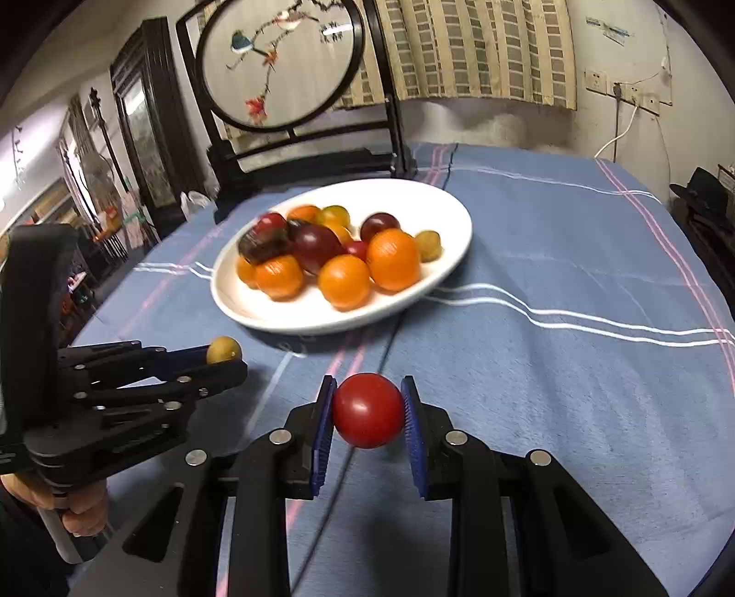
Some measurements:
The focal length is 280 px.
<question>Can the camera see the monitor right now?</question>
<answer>No</answer>
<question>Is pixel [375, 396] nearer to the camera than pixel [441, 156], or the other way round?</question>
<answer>pixel [375, 396]</answer>
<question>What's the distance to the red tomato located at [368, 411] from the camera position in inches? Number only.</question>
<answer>4</answer>
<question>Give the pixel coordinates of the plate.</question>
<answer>[322, 325]</answer>
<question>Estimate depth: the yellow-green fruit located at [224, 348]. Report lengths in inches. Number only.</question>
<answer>7</answer>
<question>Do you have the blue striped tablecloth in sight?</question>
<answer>Yes</answer>
